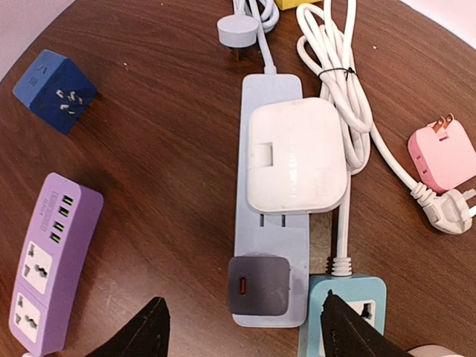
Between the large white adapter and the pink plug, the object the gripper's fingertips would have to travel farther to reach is the pink plug.
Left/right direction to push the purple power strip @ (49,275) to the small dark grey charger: right.
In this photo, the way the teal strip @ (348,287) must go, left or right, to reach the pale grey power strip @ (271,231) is left.
